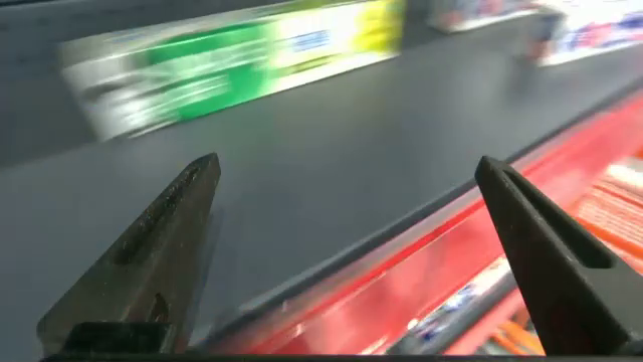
- Looking at this photo, what's the depth of the spot at pixel <556, 50>?
A) 31.2 cm
B) 83.2 cm
C) 19.1 cm
D) 51.0 cm
- A
